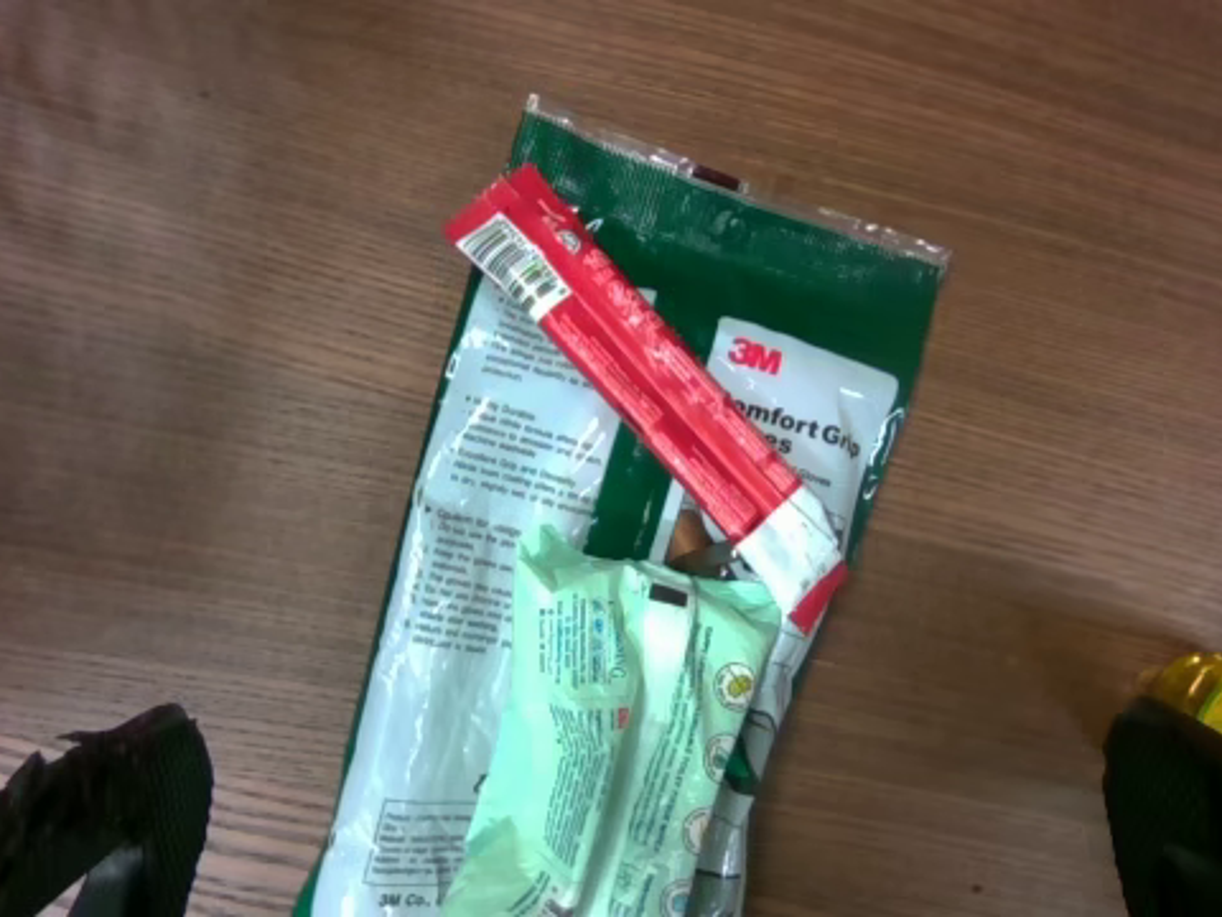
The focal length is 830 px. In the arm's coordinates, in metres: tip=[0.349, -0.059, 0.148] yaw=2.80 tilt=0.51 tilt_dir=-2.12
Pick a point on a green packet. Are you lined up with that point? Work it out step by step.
Green packet: at (642, 640)
Spot straight below the gripper: (618, 606)
Offset right in the picture ≈ 0.007 m
Offset up in the picture ≈ -0.009 m
Picture right, in the arm's axes = (cos(yaw), sin(yaw)) = (cos(2.80), sin(2.80)) = (-0.942, 0.335)
Picture up, in the arm's axes = (-sin(yaw), cos(yaw)) = (-0.335, -0.942)
Move = offset right × picture right + offset up × picture up = 0.007 × (-0.942, 0.335) + (-0.009) × (-0.335, -0.942) = (-0.004, 0.011) m
Target = tip + move = (0.349, -0.059) + (-0.004, 0.011) = (0.345, -0.048) m
Distance to move = √((-0.004)² + 0.011²) = 0.012 m
Lined up (within 0.02 m)? 0.012 < 0.02, so yes
